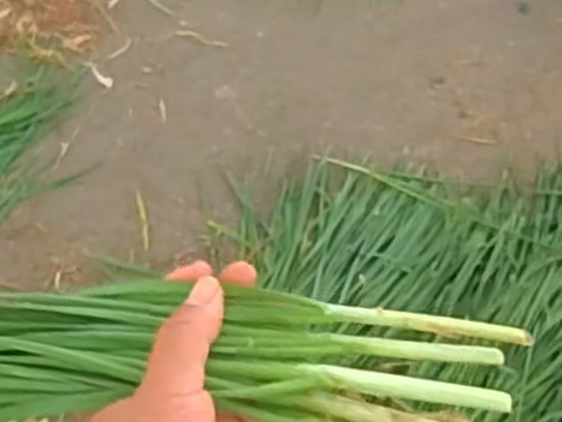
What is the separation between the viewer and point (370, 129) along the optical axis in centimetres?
113.9

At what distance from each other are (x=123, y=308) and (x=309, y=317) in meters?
0.082

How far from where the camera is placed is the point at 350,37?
1.236 m

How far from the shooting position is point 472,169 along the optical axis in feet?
3.614

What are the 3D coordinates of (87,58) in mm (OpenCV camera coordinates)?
(-268, -211, 1184)

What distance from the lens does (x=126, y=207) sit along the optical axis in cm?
105.8

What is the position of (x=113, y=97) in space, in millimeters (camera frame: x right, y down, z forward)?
(-223, -153, 1147)

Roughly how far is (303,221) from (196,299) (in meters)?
0.674

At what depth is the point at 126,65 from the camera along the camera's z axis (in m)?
1.181

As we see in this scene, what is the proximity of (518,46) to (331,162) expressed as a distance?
1.178 ft

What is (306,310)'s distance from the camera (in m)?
0.376

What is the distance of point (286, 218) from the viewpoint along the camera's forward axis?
41.12 inches

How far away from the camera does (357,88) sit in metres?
1.181

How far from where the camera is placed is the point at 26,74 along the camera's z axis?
1.159m

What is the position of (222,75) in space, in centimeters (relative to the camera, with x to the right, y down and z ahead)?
(-8.0, -18.7, 117.8)
